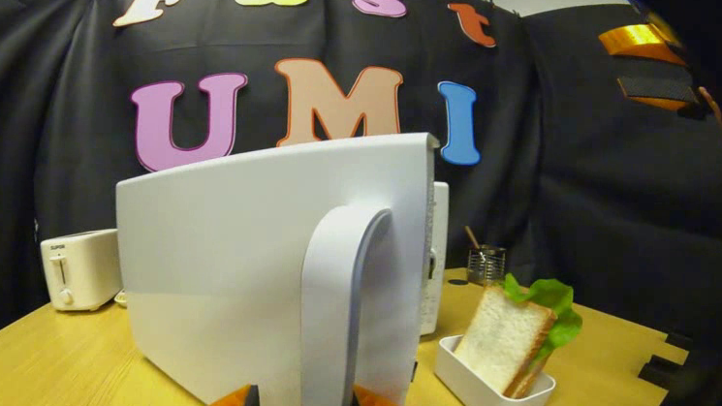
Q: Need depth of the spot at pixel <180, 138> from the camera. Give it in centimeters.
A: Roughly 65.1 centimetres.
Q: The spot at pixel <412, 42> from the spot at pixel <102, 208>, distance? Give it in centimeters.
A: Roughly 103.8 centimetres.
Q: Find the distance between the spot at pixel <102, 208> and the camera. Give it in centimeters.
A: Roughly 59.1 centimetres.
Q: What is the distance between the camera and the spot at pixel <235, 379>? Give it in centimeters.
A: Roughly 15.4 centimetres.
